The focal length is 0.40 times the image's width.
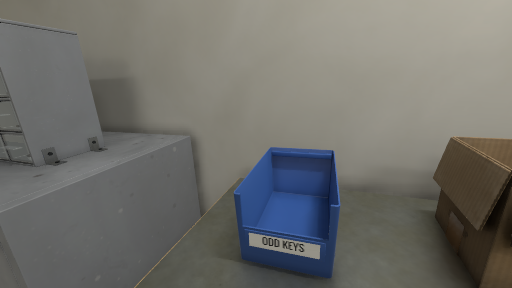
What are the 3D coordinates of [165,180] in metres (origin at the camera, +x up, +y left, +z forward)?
(-0.104, 0.257, 0.610)

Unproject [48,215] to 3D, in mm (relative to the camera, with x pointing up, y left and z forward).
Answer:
(-119, 346, 358)

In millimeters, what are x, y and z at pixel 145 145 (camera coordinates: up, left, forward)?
(-4, 316, 613)

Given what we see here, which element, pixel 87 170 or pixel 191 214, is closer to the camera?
pixel 87 170

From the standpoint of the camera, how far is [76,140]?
54.8cm

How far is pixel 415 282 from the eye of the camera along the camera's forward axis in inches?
11.95

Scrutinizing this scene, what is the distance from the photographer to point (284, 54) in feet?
1.81

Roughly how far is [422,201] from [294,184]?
29.3 centimetres

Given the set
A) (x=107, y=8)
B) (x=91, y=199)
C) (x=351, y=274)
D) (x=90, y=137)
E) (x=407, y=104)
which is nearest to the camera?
(x=351, y=274)

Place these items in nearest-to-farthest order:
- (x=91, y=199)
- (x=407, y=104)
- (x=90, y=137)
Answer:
(x=91, y=199), (x=407, y=104), (x=90, y=137)

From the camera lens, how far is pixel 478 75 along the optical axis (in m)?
0.44

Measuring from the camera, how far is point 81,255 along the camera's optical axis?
41.0 centimetres

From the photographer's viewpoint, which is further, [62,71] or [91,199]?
[62,71]

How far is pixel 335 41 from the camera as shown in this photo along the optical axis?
0.51m

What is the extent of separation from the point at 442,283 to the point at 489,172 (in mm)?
165

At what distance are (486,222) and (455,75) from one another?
0.32 m

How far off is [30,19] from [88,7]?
32.2 centimetres

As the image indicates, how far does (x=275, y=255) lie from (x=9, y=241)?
0.39 meters

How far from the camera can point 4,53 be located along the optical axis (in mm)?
421

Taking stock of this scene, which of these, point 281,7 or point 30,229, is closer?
point 30,229

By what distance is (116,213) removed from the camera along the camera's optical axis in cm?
47.4

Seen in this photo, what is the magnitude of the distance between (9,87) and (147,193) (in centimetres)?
34.5

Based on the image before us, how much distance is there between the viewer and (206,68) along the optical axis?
63.4cm
